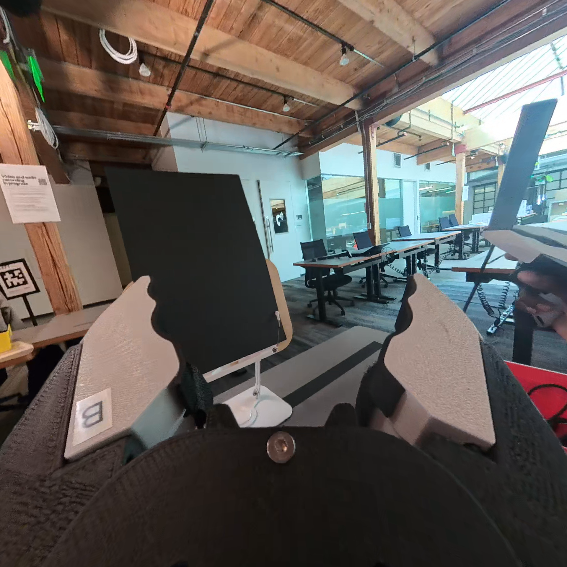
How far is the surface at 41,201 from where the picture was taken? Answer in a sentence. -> The camera sees the surface at 41,201 at a depth of 1.91 m.
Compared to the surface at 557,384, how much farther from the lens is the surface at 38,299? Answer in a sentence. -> Along the viewing axis, the surface at 38,299 lies beyond the surface at 557,384 by 4.31 m.
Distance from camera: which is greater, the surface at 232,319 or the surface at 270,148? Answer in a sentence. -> Seen from the camera, of the surface at 232,319 and the surface at 270,148 the further one is the surface at 270,148.
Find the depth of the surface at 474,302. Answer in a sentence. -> The surface at 474,302 has a depth from the camera of 3.02 m.
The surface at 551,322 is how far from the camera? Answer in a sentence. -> The distance from the camera to the surface at 551,322 is 0.28 m.
